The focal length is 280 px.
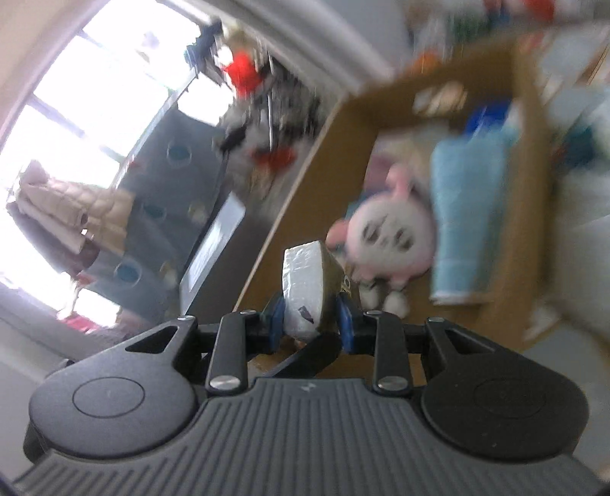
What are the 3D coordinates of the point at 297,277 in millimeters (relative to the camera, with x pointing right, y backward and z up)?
(-6, -142, -19)

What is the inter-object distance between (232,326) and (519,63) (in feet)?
0.97

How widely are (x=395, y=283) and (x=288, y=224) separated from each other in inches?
7.12

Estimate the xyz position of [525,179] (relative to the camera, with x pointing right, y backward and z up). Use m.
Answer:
(0.135, -0.136, 0.038)

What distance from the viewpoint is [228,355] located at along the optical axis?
0.07m

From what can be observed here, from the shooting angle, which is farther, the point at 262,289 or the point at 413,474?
the point at 262,289

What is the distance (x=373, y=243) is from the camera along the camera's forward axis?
264 millimetres

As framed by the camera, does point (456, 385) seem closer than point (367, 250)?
Yes

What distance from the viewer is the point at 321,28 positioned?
1238 mm

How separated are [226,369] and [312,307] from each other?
6.8 centimetres

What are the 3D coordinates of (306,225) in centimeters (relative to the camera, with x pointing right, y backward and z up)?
(-0.4, -39.7, 2.0)

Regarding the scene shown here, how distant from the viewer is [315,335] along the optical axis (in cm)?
12.3

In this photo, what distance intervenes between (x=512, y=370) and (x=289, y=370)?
3.80 inches

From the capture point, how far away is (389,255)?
25.6 cm

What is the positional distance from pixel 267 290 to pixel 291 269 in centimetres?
24.0

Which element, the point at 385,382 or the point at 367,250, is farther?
the point at 367,250

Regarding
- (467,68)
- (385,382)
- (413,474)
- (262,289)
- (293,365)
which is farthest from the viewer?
(262,289)

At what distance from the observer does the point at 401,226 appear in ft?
0.84

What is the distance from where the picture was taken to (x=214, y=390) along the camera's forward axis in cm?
5.3

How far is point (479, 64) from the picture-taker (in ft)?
0.73

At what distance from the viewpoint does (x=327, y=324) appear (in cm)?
12.7

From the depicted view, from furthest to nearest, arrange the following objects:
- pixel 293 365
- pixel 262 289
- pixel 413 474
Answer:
pixel 262 289 → pixel 293 365 → pixel 413 474

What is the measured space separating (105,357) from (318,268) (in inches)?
4.06
